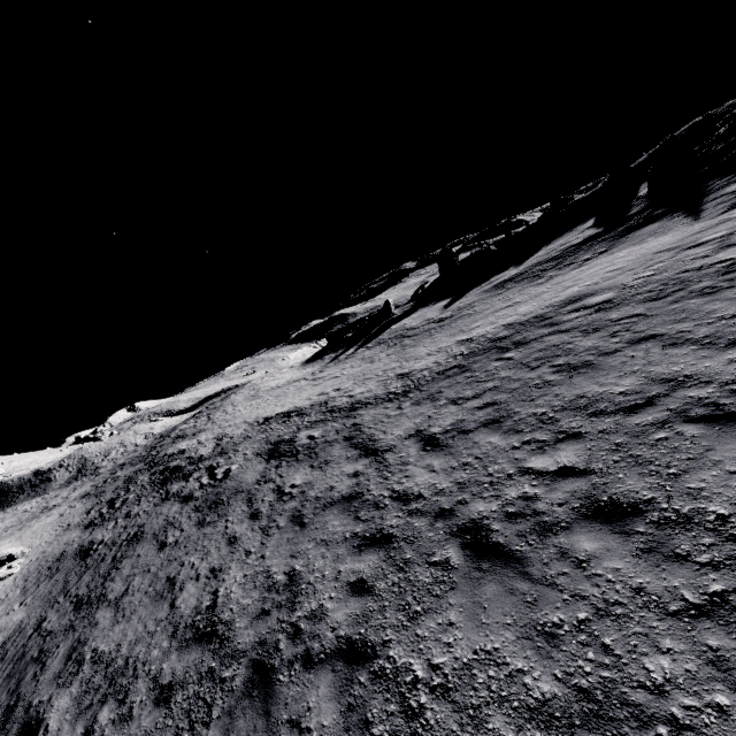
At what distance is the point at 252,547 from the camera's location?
9812 mm

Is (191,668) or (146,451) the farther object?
(146,451)

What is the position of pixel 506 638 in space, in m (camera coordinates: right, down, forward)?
(1.65, 3.23, 4.39)

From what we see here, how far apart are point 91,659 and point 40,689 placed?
126 centimetres

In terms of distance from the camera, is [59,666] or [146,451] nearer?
[59,666]

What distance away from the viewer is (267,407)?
26.6m

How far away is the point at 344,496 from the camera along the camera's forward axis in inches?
379

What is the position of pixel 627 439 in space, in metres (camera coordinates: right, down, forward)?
(4.37, 1.21, 6.21)

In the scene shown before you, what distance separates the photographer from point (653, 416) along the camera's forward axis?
20.9 ft

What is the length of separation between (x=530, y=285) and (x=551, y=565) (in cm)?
2192

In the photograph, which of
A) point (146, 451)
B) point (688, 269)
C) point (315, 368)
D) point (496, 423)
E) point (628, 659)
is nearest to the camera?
point (628, 659)

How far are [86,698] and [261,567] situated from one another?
13.7 feet

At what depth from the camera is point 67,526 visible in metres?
20.1

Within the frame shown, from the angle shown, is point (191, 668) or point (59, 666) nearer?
point (191, 668)

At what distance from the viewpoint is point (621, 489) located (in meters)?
5.39

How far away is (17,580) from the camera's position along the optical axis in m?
15.9

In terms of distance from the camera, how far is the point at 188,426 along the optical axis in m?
32.3

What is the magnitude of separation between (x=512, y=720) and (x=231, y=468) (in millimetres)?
15356

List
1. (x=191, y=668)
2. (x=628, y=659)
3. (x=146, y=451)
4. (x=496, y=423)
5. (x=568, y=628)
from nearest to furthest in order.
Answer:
(x=628, y=659), (x=568, y=628), (x=191, y=668), (x=496, y=423), (x=146, y=451)

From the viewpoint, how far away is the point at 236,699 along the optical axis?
576 centimetres

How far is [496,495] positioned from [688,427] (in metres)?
3.16

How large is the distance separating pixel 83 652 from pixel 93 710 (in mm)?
2679

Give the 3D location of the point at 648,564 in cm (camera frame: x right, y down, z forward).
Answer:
(326, 228, 428)
